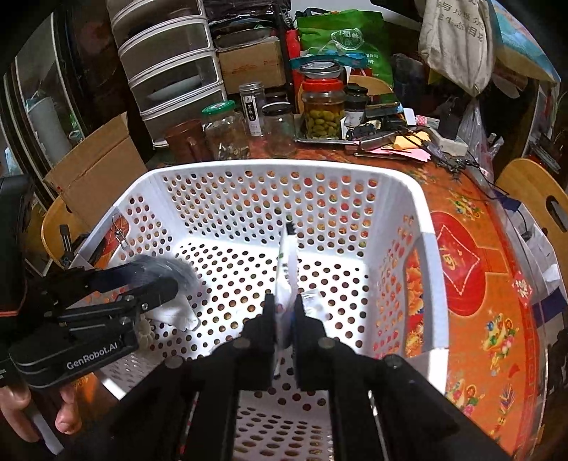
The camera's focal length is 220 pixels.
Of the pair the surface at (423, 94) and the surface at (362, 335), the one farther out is the surface at (423, 94).
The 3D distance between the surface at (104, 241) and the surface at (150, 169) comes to 272 mm.
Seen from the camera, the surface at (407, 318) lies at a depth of 118 mm.
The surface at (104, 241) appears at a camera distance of 354 mm.
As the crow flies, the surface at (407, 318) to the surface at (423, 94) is 1031 mm.
